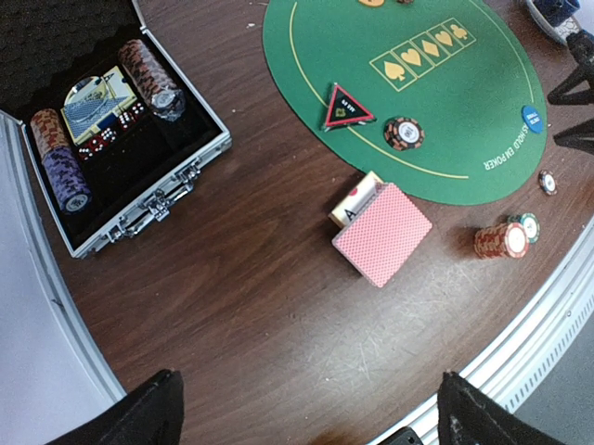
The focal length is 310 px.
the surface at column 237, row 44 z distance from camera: 0.349 meters.
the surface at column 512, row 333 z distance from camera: 0.343 meters.
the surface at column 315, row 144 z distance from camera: 0.342 meters.
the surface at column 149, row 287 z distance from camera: 0.300 meters.
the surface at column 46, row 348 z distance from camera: 0.284 meters.
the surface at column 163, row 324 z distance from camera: 0.297 meters.
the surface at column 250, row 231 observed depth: 0.321 meters.
